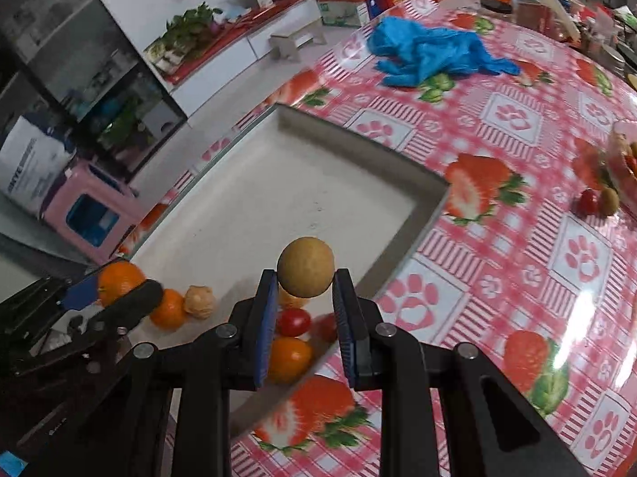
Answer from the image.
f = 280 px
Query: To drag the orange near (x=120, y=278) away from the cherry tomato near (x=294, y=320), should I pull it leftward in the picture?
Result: Yes.
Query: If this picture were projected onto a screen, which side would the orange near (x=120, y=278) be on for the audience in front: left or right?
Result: Left.
